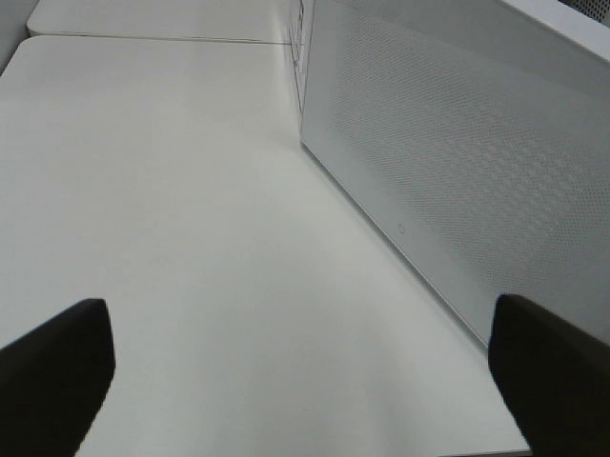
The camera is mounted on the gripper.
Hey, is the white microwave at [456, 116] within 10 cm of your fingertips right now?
no

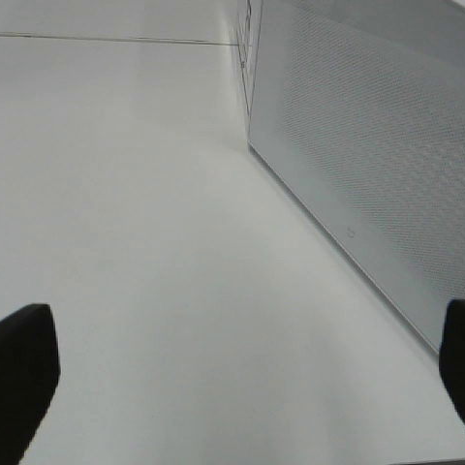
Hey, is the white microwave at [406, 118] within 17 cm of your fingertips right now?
no

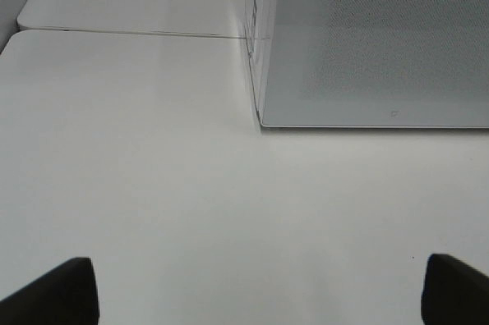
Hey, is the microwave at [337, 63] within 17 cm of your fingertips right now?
no

